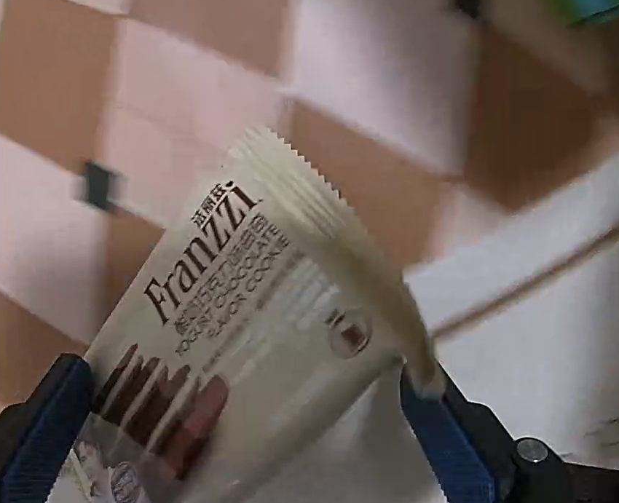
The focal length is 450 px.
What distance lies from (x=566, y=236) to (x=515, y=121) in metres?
0.035

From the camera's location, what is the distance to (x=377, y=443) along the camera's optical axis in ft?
0.389

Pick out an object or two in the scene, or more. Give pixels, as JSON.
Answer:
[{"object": "cream Franzzi cookie packet", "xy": [234, 344]}]

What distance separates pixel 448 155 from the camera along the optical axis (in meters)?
0.108

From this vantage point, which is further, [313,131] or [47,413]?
[313,131]

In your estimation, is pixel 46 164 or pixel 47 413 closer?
pixel 47 413

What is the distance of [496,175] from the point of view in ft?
0.358

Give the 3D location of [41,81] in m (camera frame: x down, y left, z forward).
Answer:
(-0.048, 0.074, 0.103)

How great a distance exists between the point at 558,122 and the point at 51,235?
0.145 meters

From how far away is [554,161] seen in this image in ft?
0.355

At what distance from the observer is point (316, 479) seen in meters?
0.120

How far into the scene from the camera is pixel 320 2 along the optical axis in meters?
0.100

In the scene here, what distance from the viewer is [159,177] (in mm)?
109

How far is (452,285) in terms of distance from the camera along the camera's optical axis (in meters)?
0.114

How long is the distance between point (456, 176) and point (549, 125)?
3.2cm

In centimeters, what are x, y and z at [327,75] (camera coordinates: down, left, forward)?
(-4.3, -0.5, 10.4)

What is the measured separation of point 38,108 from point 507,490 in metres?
0.144
